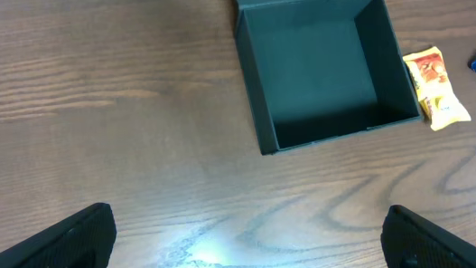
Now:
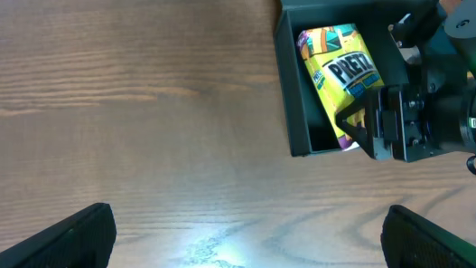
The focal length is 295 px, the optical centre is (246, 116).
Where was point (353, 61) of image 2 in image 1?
moved
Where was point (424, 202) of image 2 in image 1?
[389, 180]
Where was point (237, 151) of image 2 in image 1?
[203, 149]
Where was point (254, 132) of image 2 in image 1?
[219, 128]
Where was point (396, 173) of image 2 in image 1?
[361, 155]
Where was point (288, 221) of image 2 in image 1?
[260, 213]
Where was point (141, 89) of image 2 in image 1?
[97, 94]
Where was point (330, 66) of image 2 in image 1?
moved
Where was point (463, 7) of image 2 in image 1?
moved
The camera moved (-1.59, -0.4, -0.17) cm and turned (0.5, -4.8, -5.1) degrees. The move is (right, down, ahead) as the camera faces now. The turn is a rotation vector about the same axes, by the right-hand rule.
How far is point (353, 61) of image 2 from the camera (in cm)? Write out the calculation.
In image 1: it moved, so can't triangulate
Depth by eye ≈ 35.0 cm
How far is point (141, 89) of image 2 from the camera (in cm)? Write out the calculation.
In image 1: (97, 94)
Lens distortion: small
Corrected for the turn = (97, 94) rotated by (-0.5, 4.8, 5.1) degrees = (129, 86)
Parallax in x = 129 − 141 = -12 px
Pixels from centre = 129 − 246 = -117 px
Depth = (focal length × move right − pixels from centre × move ahead) / parallax = (295 × (-1.59) − (-117) × (-0.17)) / (-12) = (-469.05 − 19.89) / (-12) = -488.94 / (-12) = 40.7 cm
